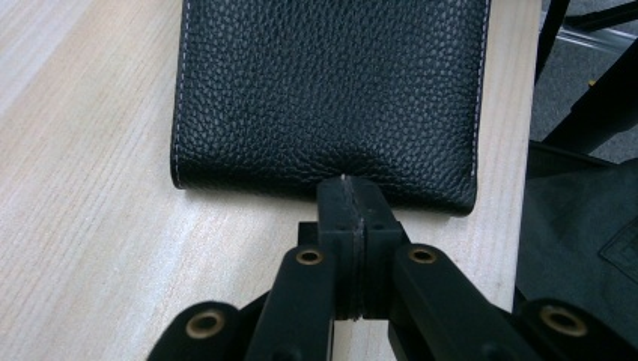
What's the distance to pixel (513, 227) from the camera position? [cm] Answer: 12.2 centimeters.
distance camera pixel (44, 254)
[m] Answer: 0.106 meters.
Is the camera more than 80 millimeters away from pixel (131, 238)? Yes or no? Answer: Yes.
